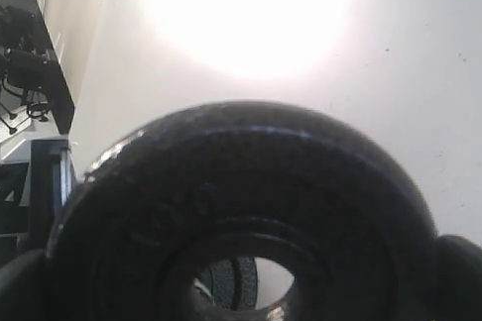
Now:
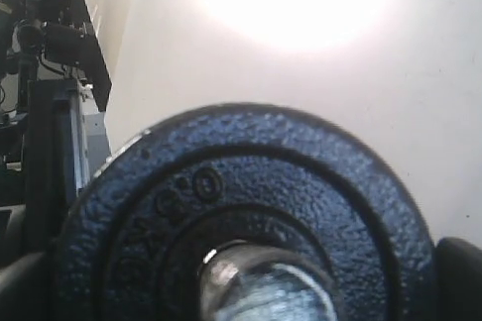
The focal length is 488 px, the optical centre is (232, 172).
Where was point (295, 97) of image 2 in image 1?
hidden
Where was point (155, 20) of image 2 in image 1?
[118, 51]
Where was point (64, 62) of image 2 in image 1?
[27, 87]
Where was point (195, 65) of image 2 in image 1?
[155, 93]
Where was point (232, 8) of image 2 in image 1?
[186, 46]
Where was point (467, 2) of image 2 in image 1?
[346, 56]
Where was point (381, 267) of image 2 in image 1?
moved
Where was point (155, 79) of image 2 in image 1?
[118, 104]
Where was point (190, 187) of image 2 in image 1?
moved
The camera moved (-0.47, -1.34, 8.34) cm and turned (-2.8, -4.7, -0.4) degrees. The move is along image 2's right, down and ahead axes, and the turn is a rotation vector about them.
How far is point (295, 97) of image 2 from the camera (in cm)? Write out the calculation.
Same point in image 1: hidden, so can't triangulate
Depth by eye ≈ 33.6 cm
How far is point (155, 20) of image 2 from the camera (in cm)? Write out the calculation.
Same point in image 1: (118, 51)
Lens distortion: small
Without the rotation = (118, 51) rotated by (2.8, 4.7, 0.4) degrees = (159, 27)
Shift in y = 27 − 20 = 7 px, too small to triangulate
Depth by eye ≈ 73.3 cm
